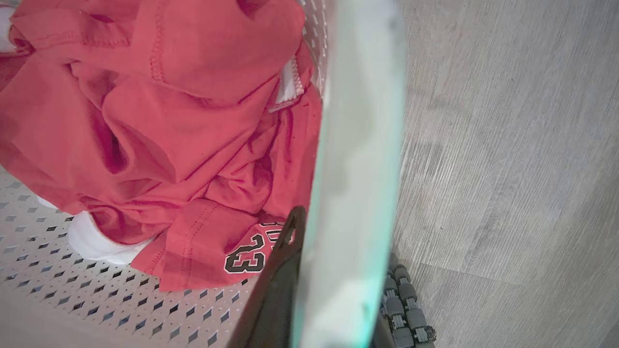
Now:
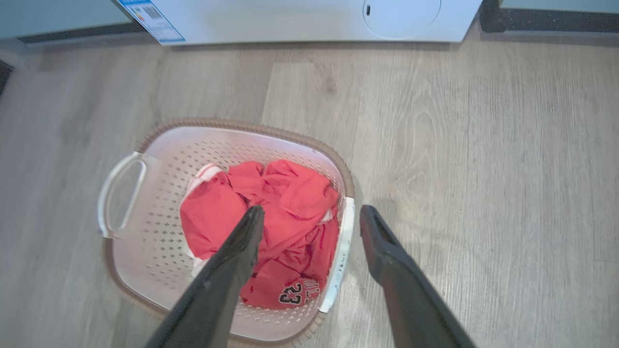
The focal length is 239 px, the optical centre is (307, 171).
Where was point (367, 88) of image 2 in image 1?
out of view
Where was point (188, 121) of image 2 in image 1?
out of view
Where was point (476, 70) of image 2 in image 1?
out of view
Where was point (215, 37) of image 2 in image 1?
out of view
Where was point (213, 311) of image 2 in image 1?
on the gripper
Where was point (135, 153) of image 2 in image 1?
out of view
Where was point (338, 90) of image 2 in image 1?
out of view
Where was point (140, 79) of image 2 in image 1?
out of view
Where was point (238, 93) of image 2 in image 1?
out of view
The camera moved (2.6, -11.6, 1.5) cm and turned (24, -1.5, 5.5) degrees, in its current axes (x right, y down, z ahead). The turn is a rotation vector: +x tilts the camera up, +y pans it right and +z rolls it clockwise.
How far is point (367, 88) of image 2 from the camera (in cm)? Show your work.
Same point in image 1: out of view, so can't triangulate
Estimated depth ≈ 43.5 cm
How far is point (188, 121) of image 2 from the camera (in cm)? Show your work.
Same point in image 1: out of view, so can't triangulate
Estimated depth ≈ 31.4 cm
